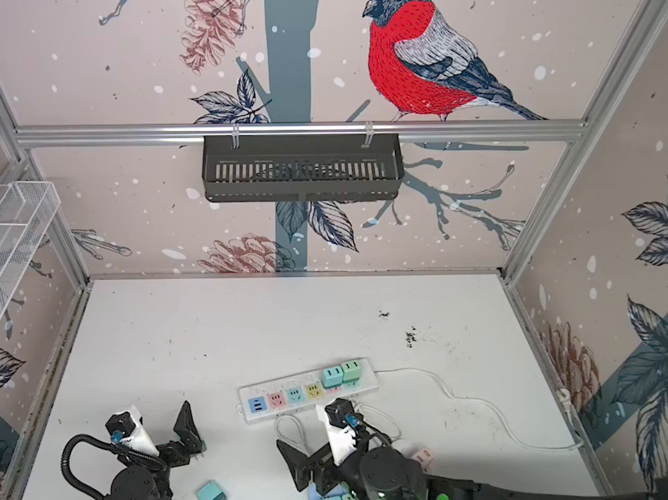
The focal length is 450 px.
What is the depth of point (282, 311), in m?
1.153
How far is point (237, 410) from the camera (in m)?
0.965
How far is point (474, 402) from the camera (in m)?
0.980
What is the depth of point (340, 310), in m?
1.153
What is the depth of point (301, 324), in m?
1.132
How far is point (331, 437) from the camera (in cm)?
62.5
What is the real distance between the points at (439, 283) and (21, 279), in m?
0.996
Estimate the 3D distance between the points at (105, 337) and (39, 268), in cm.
22.6
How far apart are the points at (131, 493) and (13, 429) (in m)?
0.526
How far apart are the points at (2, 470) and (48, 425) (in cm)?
12.0
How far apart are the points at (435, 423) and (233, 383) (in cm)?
44.2
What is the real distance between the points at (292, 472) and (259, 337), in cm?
46.4
